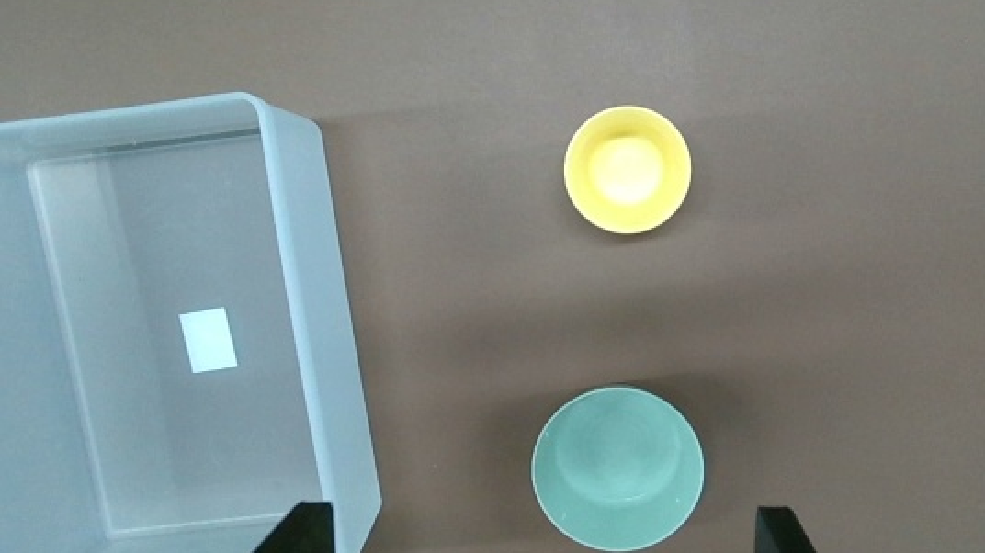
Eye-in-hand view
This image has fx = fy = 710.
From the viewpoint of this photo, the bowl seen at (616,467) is 21 inches away.
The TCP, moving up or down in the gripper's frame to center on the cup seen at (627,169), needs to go 3 inches up.
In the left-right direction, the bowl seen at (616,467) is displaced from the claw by 1 inch right.
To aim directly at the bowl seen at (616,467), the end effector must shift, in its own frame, down.
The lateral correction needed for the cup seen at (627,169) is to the right.
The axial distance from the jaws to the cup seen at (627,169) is 14 inches.
